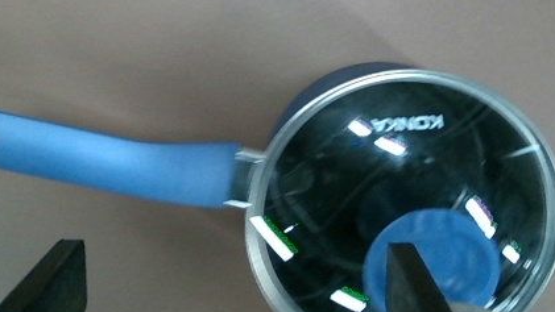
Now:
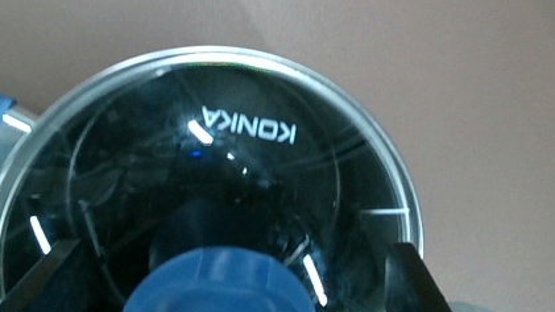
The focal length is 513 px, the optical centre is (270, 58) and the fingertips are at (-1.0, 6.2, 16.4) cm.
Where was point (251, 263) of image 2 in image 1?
[438, 217]
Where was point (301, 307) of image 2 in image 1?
[478, 238]
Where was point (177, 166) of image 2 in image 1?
[360, 162]
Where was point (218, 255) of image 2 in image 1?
[417, 216]
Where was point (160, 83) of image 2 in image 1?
[334, 110]
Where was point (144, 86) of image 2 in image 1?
[323, 110]
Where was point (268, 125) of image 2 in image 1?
[421, 120]
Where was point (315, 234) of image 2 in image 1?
[475, 187]
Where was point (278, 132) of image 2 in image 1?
[430, 122]
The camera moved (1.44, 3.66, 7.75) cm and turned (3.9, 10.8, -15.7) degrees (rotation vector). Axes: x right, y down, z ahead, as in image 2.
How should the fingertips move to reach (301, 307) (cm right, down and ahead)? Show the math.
Match in image 1: (478, 238)
Lens distortion: small, but the point shifts too little to triangulate reliably
Depth by eye ≈ 15.6 cm
Right of the camera = (x − centre x) × depth / focal length = (301 − 270) × 15.6 / 513 = 0.9 cm
Down from the camera = (y − centre y) × depth / focal length = (307 − 58) × 15.6 / 513 = 7.6 cm
Offset = (right, down, depth) − fingertips = (0.9, 7.6, 15.6) − (-1.0, 6.2, 16.4) = (1.9, 1.4, -0.8) cm
If I closed now, would that point be between the fingertips? maybe
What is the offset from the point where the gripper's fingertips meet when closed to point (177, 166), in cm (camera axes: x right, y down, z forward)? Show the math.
Match in image 1: (360, 162)
Lens distortion: small
Corrected for the turn = (360, 162) rotated by (-3.9, -10.8, 15.7) degrees = (228, 205)
Parallax in x = 228 − 177 = 51 px
Pixels from centre = 228 − 270 = -42 px
Depth = (focal length × move right − pixels from centre × move ahead) / parallax = (513 × 1.44 − (-42) × 7.75) / 51 = (738.72 − (-325.5)) / 51 = 1064.22 / 51 = 20.9 cm
Right of the camera = (x − centre x) × depth / focal length = (177 − 270) × 20.9 / 513 = -3.8 cm
Down from the camera = (y − centre y) × depth / focal length = (166 − 58) × 20.9 / 513 = 4.4 cm
Offset = (right, down, depth) − fingertips = (-3.8, 4.4, 20.9) − (-1.0, 6.2, 16.4) = (-2.8, -1.8, 4.5) cm
If I closed now, would that point be between the fingertips? no
